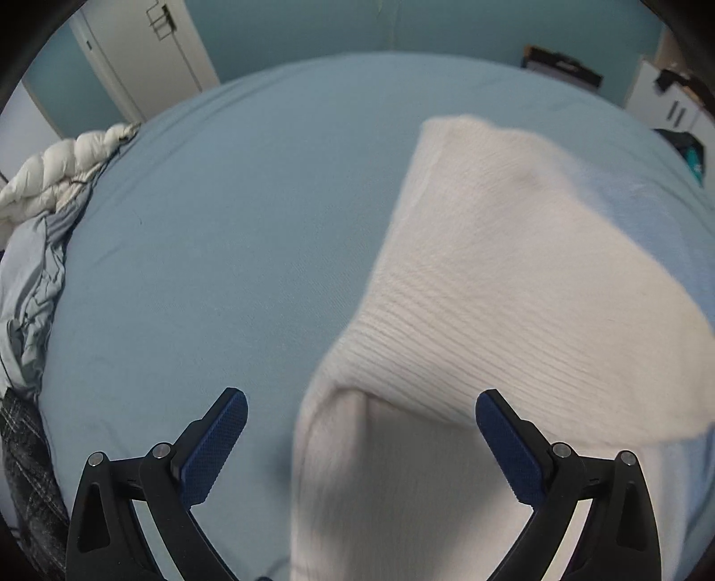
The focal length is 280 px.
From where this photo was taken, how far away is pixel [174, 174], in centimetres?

It's 27.0 cm away.

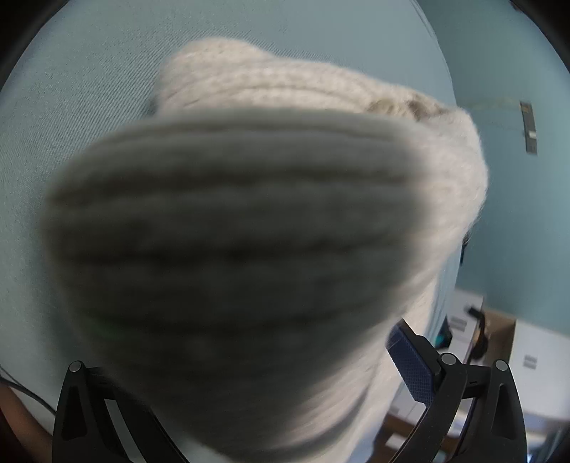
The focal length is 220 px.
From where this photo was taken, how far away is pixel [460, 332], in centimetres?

It's 114.7 cm away.

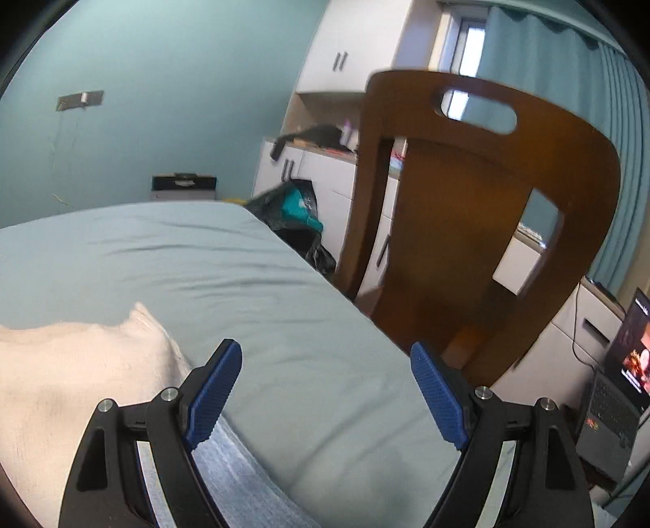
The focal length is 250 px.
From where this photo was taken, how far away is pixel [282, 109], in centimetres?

It's 158.9 cm away.

